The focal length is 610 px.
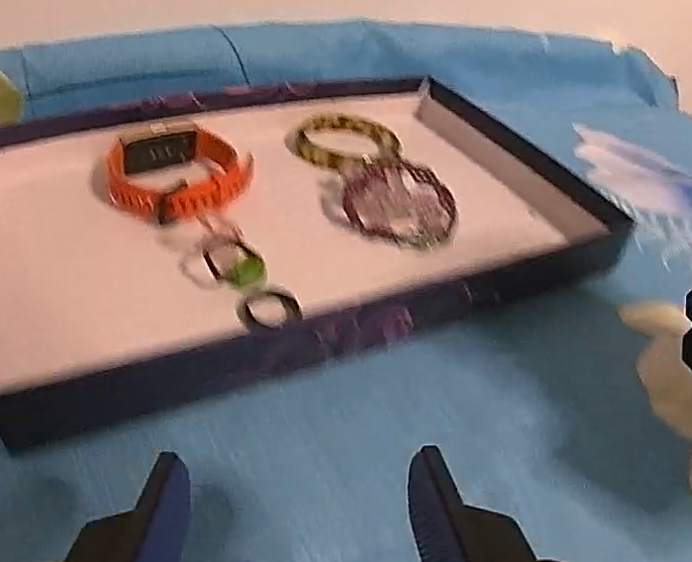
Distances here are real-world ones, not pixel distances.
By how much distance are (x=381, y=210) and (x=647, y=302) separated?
5.75 inches

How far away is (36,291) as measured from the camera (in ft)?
0.73

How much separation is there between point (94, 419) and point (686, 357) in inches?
7.66

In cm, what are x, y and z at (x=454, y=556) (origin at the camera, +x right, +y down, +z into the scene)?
(1.7, 4.2, 8.6)

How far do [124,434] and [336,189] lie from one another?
0.593 feet

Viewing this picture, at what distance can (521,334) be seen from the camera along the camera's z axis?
253 mm

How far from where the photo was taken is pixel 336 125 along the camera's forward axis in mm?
374

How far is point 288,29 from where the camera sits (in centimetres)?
41.4

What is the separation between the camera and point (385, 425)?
20.4cm

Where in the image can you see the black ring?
(268, 307)

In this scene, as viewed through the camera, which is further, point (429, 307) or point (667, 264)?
point (667, 264)

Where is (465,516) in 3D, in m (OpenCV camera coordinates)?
(0.020, 0.038, 0.092)

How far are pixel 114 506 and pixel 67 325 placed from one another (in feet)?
0.27

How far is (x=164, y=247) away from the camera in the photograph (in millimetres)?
258

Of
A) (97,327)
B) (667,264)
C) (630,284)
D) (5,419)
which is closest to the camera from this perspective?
(5,419)

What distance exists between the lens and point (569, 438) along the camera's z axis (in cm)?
21.2

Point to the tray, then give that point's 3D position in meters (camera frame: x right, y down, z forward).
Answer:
(291,356), at (-0.018, 0.026, 0.205)

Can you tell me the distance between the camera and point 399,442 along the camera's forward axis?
199mm

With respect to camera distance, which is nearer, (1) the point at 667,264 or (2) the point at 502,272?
(2) the point at 502,272
